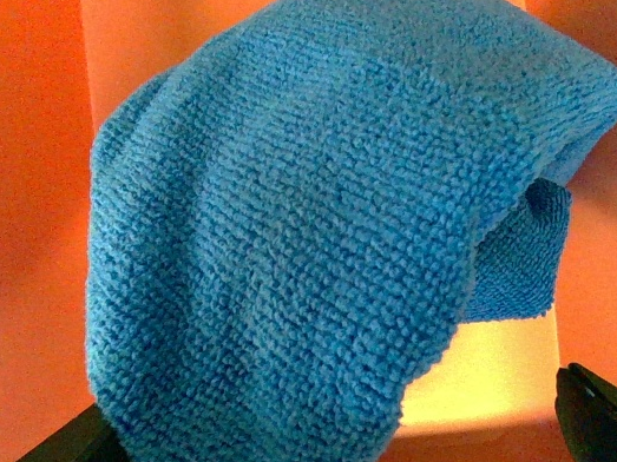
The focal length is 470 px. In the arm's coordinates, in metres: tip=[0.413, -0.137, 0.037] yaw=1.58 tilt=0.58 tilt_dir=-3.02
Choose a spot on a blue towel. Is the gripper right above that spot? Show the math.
Blue towel: pixel (314, 253)
Spot straight below the gripper: (350, 376)
Error right in the image ≈ -0.006 m
Error up in the image ≈ 0.023 m
Image right, in the arm's axes = (cos(yaw), sin(yaw)) = (cos(1.58), sin(1.58)) = (-0.009, 1.000)
Image up, in the arm's axes = (-sin(yaw), cos(yaw)) = (-1.000, -0.009)
Move = error right × image right + error up × image up = -0.006 × (-0.009, 1.000) + 0.023 × (-1.000, -0.009) = (-0.023, -0.006) m
New position = tip + move = (0.413, -0.137) + (-0.023, -0.006) = (0.390, -0.143) m
Distance to move = √((-0.023)² + (-0.006)²) = 0.024 m
Lined up (within 0.02 m)? 0.024 ≥ 0.02, so no
